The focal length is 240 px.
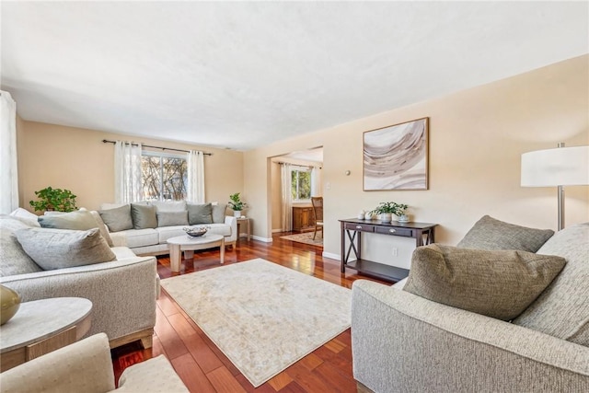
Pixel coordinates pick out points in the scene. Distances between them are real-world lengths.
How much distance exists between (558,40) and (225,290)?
370cm

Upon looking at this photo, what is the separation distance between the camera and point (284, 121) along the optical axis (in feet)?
12.2

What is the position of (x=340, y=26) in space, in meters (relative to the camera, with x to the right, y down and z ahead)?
(0.32, -1.18, 1.64)

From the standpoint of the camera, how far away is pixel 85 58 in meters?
1.99

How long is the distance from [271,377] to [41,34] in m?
2.81

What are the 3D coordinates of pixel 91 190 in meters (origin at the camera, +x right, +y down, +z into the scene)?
(-3.60, -0.10, 4.19)

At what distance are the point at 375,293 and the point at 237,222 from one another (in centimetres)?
488

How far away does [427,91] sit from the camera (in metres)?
2.68

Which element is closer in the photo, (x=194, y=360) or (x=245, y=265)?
(x=194, y=360)

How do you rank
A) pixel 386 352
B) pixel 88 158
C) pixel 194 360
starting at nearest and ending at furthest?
pixel 386 352, pixel 194 360, pixel 88 158

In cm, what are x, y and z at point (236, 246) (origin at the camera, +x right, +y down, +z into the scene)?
(-125, 107, 507)

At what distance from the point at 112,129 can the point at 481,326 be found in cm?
532

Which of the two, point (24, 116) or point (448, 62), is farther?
point (24, 116)

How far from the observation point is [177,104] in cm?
299

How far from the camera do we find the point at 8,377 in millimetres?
637

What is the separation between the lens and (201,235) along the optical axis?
360cm

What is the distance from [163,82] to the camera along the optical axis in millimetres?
2408

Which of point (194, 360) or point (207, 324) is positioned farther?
point (207, 324)

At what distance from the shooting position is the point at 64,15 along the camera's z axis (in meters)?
1.52

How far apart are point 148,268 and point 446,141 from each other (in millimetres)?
3272

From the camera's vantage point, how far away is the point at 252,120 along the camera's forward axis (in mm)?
3646

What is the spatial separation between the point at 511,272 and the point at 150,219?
469 centimetres

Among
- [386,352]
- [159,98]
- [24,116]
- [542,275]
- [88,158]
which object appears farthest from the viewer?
[88,158]
